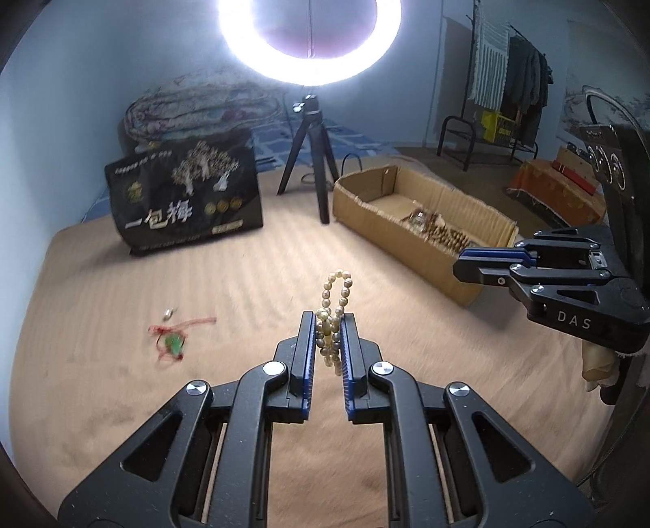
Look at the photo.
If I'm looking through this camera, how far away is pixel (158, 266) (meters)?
Approximately 0.300 m.
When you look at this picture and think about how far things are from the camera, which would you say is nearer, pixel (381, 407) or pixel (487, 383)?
Pixel (381, 407).
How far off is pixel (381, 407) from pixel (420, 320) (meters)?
Approximately 0.208 m.
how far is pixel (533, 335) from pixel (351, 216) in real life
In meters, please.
Approximately 0.309 m.
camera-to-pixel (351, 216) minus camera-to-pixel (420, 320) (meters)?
Approximately 0.105 m.
